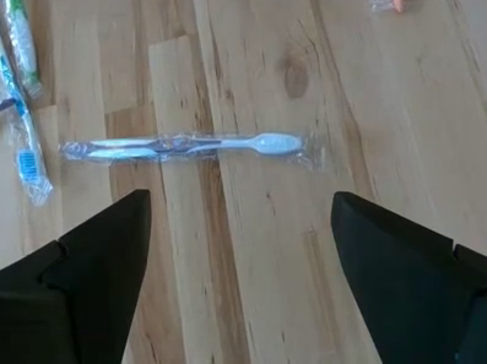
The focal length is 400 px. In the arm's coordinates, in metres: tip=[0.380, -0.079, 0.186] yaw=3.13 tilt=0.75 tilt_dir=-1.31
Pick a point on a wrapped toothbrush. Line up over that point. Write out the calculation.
Wrapped toothbrush: at (180, 148)
Where the gripper would land: (288, 263)
Error right in the picture ≈ -0.071 m
Error up in the picture ≈ 0.084 m
Picture right, in the arm's axes = (cos(yaw), sin(yaw)) = (cos(3.13), sin(3.13)) = (-1.000, 0.012)
Picture up, in the arm's axes = (-sin(yaw), cos(yaw)) = (-0.012, -1.000)
Move = error right × picture right + error up × picture up = -0.071 × (-1.000, 0.012) + 0.084 × (-0.012, -1.000) = (0.070, -0.085) m
Target = tip + move = (0.380, -0.079) + (0.070, -0.085) = (0.450, -0.164) m
Distance to move = √(0.070² + (-0.085)²) = 0.110 m
Lined up before the move (within 0.02 m)? 0.110 ≥ 0.02, so no
